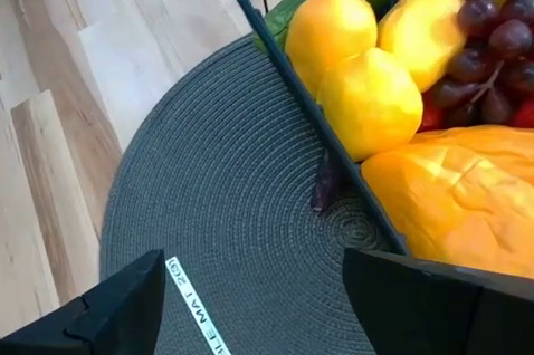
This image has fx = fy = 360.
To pass between the lemon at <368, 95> and the pepper at <477, 221> without going around either, which side of the lemon should the fingers skim past, right or left?
=> Right.
Suppose a half-photo thumbnail must exclude the pepper at <477, 221>. Which half, right or left, should it show?
=> Left.
